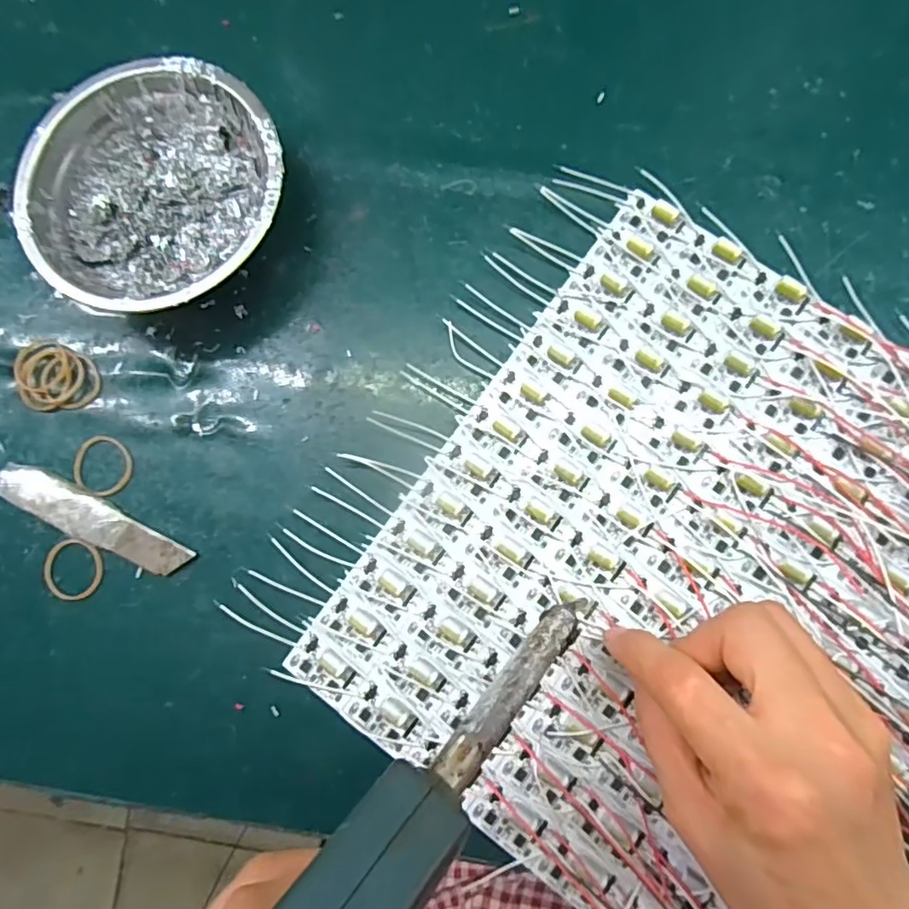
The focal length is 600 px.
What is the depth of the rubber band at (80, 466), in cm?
30.0
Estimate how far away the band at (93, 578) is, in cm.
29.4
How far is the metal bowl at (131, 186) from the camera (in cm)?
29.8
